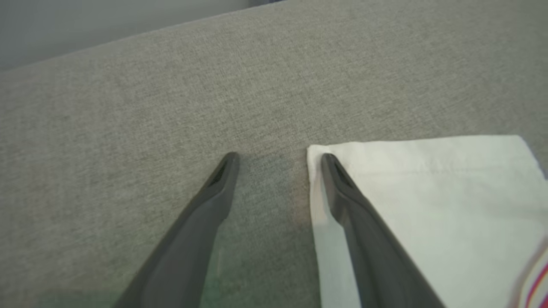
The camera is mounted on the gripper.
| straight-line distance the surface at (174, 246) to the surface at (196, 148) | 0.045 m. |
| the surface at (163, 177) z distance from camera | 0.088 m. |
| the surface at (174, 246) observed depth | 0.059 m. |
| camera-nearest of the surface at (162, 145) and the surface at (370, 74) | The surface at (162, 145). |
